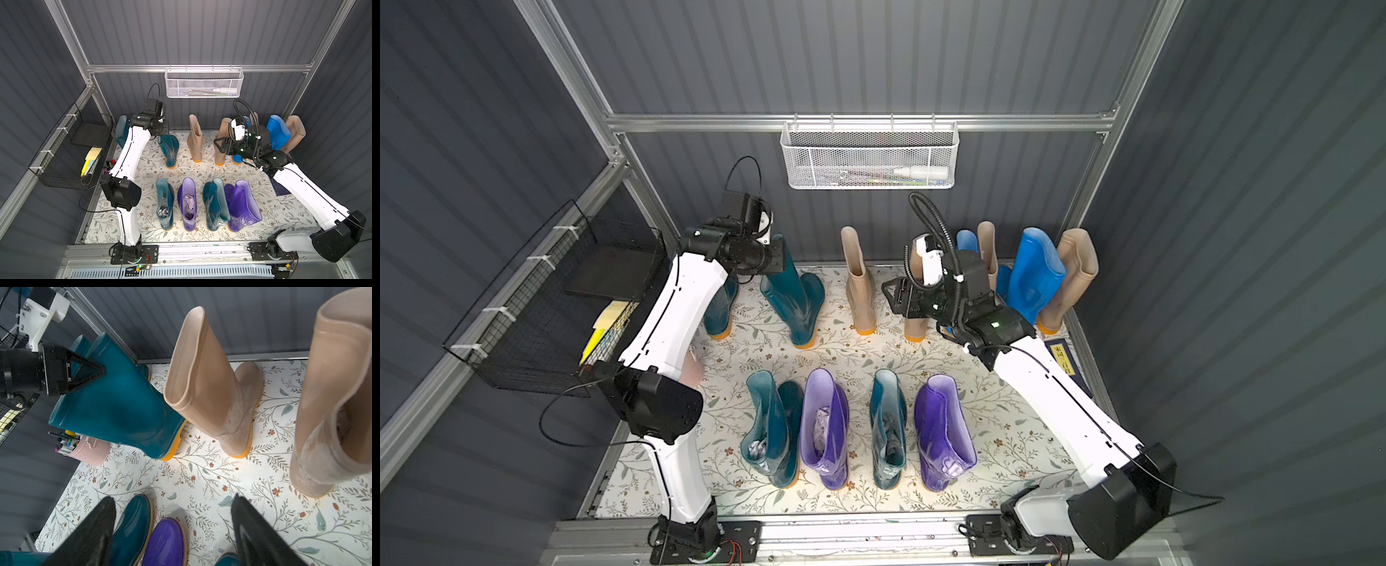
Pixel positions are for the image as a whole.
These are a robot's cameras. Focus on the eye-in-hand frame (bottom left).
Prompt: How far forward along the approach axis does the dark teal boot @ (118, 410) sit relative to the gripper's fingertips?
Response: roughly 25.2 cm

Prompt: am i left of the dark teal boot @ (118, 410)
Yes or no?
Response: no

